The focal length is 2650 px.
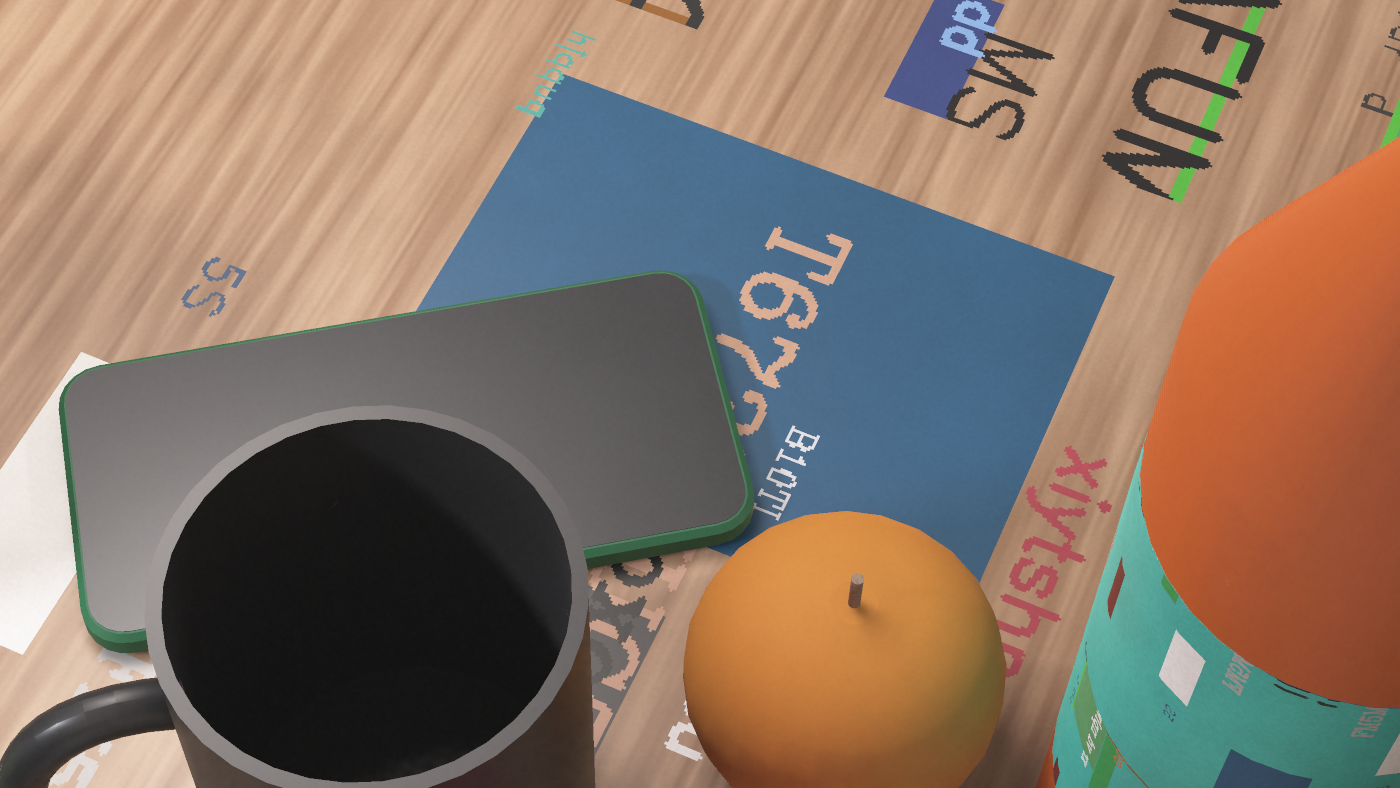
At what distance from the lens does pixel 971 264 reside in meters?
0.648

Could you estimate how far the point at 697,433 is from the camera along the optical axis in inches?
24.06

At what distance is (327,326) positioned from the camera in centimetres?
62.7

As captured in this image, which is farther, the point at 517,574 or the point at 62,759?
the point at 517,574

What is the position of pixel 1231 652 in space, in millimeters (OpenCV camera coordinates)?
(86, 42, 426)

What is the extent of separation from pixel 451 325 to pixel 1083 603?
0.528ft

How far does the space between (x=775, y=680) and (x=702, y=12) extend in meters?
0.226

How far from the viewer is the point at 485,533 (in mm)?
522

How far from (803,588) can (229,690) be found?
118 mm

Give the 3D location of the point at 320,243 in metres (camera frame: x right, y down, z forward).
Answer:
(-0.093, -0.037, 0.647)

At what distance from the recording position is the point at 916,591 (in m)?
0.532

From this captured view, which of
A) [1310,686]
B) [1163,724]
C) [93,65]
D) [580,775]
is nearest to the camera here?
[1310,686]

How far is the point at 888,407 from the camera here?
62.6 centimetres

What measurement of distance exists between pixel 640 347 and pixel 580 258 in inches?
1.40

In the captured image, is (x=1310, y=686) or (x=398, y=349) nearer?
(x=1310, y=686)

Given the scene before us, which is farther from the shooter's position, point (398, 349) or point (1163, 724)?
point (398, 349)

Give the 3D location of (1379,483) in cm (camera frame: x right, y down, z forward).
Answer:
(9.8, 1.3, 38.2)

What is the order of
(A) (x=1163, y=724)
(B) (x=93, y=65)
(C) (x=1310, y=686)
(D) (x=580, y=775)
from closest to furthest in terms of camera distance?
(C) (x=1310, y=686), (A) (x=1163, y=724), (D) (x=580, y=775), (B) (x=93, y=65)

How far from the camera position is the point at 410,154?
66.2 centimetres

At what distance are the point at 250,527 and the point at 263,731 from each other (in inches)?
3.00

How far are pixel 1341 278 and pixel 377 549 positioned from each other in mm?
229

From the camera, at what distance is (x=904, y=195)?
0.659 metres

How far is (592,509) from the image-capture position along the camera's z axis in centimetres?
60.0
